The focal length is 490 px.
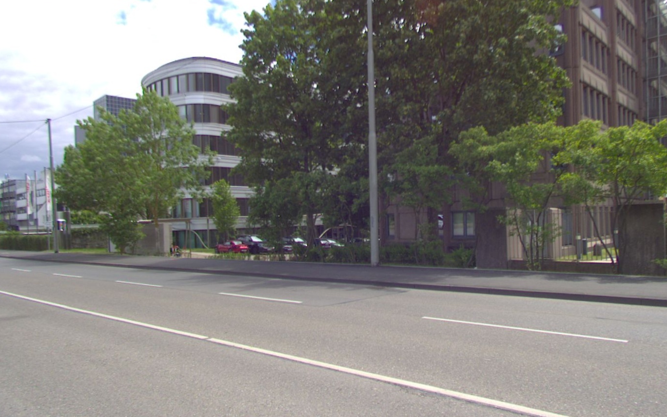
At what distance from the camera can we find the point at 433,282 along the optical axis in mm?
12324

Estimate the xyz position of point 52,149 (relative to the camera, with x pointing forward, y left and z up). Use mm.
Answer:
(38366, 21606, 4352)

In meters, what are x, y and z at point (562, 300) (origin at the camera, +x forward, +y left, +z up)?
(9.66, -4.66, -1.81)

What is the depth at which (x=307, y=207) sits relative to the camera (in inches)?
866

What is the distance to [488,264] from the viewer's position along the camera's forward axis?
17.3 meters

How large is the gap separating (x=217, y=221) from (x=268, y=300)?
125 feet

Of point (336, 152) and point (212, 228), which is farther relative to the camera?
point (212, 228)

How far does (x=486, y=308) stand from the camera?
9.01 m

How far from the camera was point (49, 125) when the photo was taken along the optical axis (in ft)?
126

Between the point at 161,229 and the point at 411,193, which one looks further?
the point at 161,229

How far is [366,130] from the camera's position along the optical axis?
19.3 metres

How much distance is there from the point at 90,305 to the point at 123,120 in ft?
75.0

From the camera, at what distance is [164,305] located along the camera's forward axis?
10.5 m

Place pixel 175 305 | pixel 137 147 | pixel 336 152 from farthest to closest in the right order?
pixel 137 147
pixel 336 152
pixel 175 305

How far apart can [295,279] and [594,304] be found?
8.60 metres

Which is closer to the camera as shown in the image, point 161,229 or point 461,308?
point 461,308

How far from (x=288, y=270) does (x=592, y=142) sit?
10.5 m

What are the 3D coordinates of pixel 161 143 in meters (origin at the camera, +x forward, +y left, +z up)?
(33.94, 11.76, 4.33)

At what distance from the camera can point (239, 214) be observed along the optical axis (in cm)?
4867

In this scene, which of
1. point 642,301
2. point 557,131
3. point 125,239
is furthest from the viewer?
point 125,239

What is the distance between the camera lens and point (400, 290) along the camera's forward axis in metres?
12.3

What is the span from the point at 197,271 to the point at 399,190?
8.31m

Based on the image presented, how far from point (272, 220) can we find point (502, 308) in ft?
46.3
